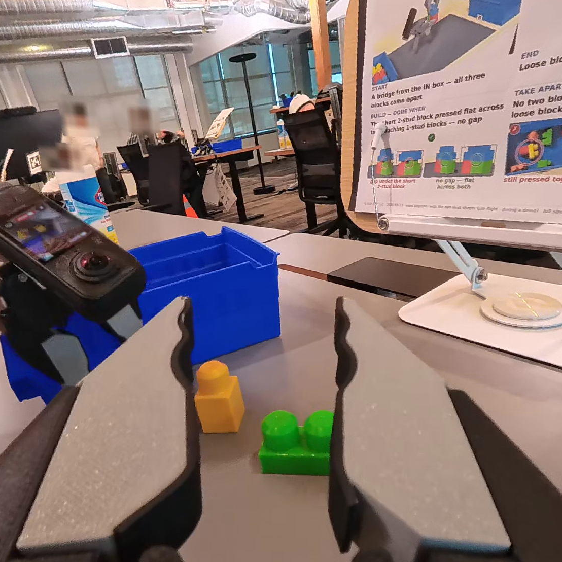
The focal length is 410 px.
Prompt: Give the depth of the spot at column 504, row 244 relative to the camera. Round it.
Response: From the lens, the spot at column 504, row 244 is about 34 cm away.

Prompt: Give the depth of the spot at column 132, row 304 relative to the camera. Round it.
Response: From the lens, the spot at column 132, row 304 is about 34 cm away.

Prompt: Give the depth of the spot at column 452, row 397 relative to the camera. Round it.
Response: From the lens, the spot at column 452, row 397 is about 9 cm away.

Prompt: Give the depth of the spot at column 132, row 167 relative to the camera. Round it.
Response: From the lens, the spot at column 132, row 167 is about 409 cm away.

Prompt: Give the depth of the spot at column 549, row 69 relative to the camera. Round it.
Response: From the lens, the spot at column 549, row 69 is about 31 cm away.

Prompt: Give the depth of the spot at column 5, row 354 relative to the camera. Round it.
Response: From the lens, the spot at column 5, row 354 is about 36 cm away.

